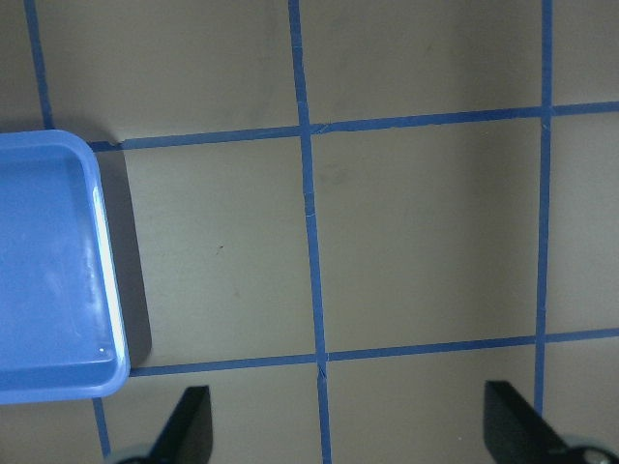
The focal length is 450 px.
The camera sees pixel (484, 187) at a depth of 17.8 inches.
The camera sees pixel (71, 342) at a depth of 18.6 inches.
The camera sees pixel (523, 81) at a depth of 17.1 inches.
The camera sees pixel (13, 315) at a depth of 18.3 inches.
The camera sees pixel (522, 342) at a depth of 19.2 inches.
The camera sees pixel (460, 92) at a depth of 17.1 inches.
